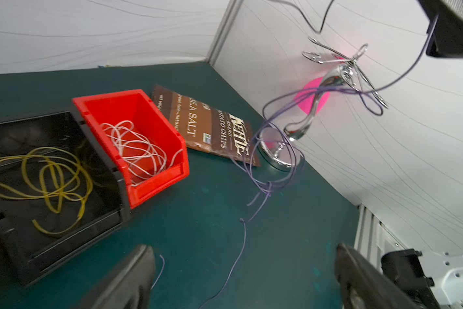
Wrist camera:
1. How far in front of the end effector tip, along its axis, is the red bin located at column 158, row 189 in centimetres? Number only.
22.3
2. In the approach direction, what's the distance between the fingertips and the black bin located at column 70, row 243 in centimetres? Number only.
11.4
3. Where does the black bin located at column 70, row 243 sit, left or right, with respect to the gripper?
left
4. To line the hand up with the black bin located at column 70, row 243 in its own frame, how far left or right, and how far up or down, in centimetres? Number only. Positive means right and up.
(-20.4, -13.6)
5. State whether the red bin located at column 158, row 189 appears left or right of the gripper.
left
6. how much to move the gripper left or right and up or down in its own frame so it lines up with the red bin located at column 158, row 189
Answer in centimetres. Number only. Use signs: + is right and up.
(-14.1, -15.2)
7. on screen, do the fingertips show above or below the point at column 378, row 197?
below
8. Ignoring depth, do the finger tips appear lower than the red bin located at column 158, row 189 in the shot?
yes
